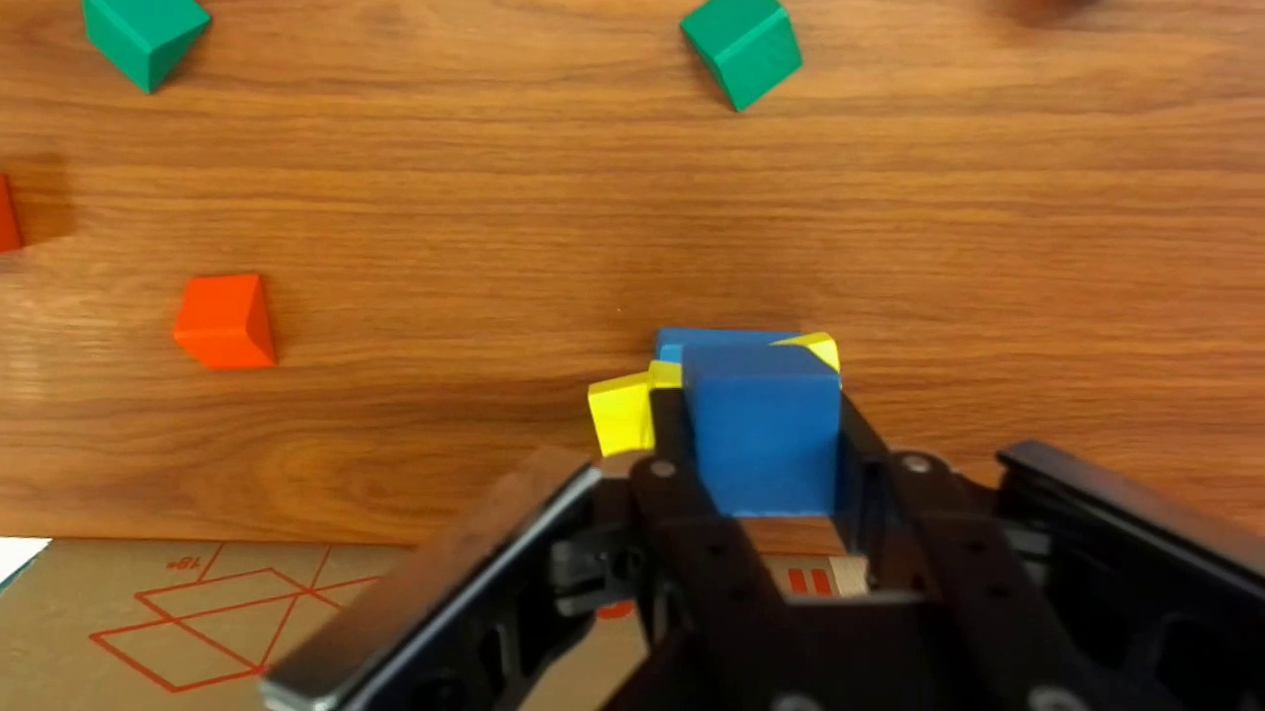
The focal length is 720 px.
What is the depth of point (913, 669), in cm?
8.6
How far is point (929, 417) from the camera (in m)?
0.314
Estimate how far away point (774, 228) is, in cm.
29.2
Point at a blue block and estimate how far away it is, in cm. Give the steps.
Position in the image: (762, 391)
Endpoints: (694, 431), (838, 431)
Size in pixels = 838 - 694 = 144 px
Actual size ≈ 3.0 cm
Distance = focal length × actual size / size in pixels = 720 × 3.0 / 144 = 15.0 cm
